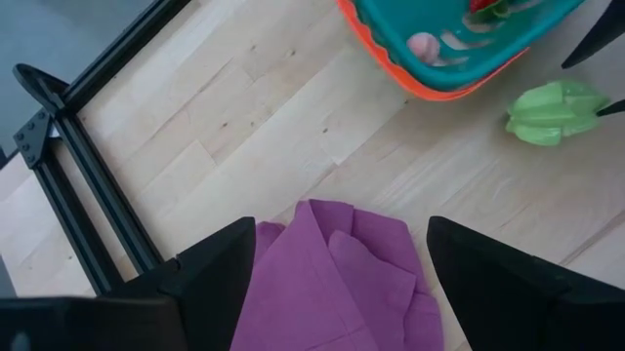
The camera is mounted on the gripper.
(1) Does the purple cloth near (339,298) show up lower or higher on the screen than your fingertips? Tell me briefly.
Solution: The purple cloth near (339,298) is lower in the camera image.
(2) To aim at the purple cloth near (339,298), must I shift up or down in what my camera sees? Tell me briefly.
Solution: Needs to go down.
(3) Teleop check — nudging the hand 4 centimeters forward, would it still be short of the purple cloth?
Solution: yep
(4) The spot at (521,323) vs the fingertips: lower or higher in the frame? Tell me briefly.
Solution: In the frame, the spot at (521,323) appears lower than the fingertips.
